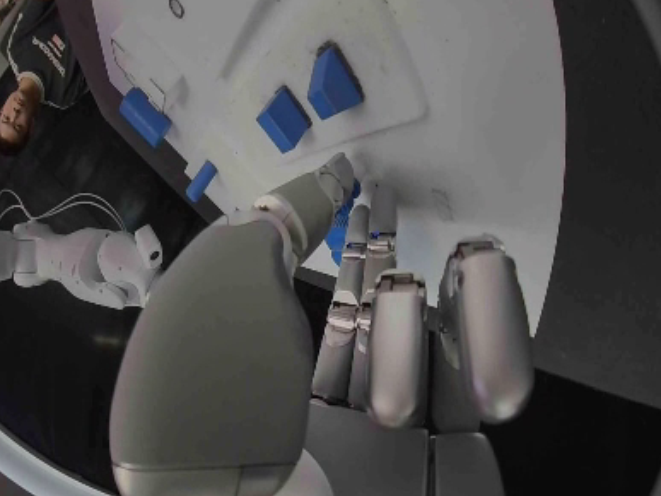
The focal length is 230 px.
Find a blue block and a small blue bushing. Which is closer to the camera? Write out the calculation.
Blue block: pixel (333, 88), depth ~ 7.5 cm
Small blue bushing: pixel (282, 118), depth ~ 10.4 cm
Depths: 7.5 < 10.4
Closer: blue block
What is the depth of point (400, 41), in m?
0.06
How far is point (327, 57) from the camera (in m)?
0.07
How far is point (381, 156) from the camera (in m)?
0.11
